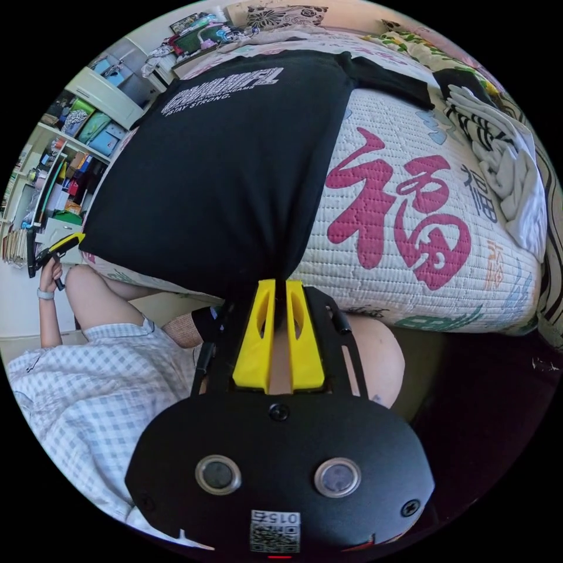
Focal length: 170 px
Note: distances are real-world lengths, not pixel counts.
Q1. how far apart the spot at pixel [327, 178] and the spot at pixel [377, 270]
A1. 0.115 m.

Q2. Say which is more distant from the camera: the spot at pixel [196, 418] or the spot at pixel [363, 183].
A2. The spot at pixel [363, 183].

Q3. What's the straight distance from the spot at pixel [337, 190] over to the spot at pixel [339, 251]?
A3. 0.069 m.

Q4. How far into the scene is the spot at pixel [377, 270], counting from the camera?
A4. 0.158 m.

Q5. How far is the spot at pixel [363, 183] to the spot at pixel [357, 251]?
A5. 0.080 m.

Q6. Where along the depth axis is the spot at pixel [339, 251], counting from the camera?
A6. 0.161 m.

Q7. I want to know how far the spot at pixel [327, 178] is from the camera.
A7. 0.159 m.

